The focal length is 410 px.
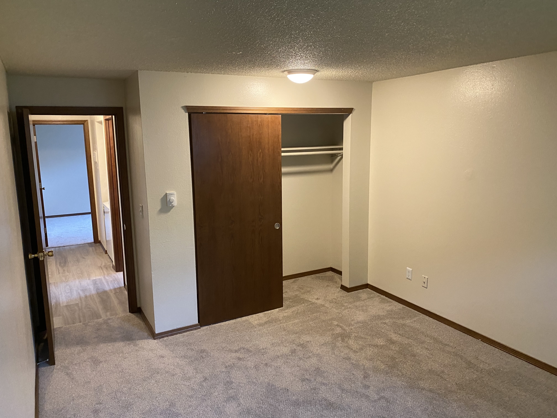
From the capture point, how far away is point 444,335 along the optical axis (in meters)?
3.42

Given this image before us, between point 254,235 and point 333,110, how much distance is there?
4.66ft

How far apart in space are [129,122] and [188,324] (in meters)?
1.84

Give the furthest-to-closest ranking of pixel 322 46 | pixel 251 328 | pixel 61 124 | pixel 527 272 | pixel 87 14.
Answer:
pixel 61 124
pixel 251 328
pixel 527 272
pixel 322 46
pixel 87 14

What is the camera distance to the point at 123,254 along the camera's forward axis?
459 centimetres

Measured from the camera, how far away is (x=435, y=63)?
3004 millimetres

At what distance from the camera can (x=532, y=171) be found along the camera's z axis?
9.27ft

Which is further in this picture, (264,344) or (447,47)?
(264,344)

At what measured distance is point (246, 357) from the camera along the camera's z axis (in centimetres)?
314

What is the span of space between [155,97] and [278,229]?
1.59 metres

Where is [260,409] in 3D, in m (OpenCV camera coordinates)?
(-0.11, 1.25, 2.56)

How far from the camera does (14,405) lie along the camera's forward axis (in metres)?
1.62

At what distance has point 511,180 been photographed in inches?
116

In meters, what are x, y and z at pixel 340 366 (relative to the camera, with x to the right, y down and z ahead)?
(0.45, 1.15, 3.01)

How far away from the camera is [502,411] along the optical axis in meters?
2.49

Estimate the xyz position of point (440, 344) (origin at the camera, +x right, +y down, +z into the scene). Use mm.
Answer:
(1294, 1078, 3273)

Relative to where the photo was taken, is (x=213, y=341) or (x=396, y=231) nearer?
(x=213, y=341)

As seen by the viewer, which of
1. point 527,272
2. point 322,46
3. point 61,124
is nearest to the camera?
point 322,46

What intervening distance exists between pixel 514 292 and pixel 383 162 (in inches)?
66.2

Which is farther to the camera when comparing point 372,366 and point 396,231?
point 396,231

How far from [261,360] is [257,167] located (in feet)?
5.31

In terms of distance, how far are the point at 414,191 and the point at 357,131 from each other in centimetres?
85

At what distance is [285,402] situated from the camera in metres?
2.62
